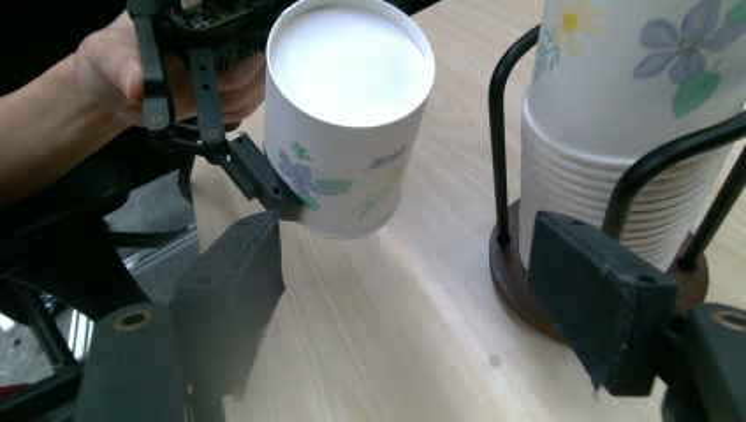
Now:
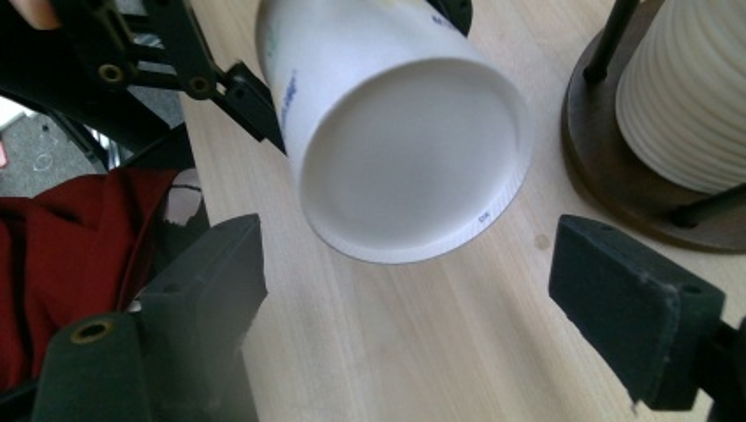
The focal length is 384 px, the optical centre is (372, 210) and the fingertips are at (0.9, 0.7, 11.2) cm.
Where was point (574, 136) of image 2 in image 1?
[499, 278]
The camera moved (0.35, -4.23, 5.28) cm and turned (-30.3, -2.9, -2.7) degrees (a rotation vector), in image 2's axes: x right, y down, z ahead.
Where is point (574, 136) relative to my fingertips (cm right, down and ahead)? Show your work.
Match in image 1: (499, 278)
Lens distortion: small
With the camera's turn undone = (499, 278) rotated by (30.3, 2.9, 2.7) degrees = (529, 75)
Parallax in y = 75 - 136 = -61 px
Pixels from centre = 75 - 210 = -135 px
Depth = (focal length * move down - pixels from centre * move ahead) / parallax = (384 * (-4.23) - (-135) * 5.28) / (-61) = (-1624.32 - (-712.8)) / (-61) = -911.52 / (-61) = 14.9 cm
Right of the camera = (x - centre x) * depth / focal length = (574 - 372) * 14.9 / 384 = 7.8 cm
Down from the camera = (y - centre y) * depth / focal length = (136 - 210) * 14.9 / 384 = -2.9 cm
Offset = (right, down, depth) - fingertips = (7.8, -2.9, 14.9) - (0.9, 0.7, 11.2) = (6.9, -3.6, 3.7) cm
Between the fingers? no
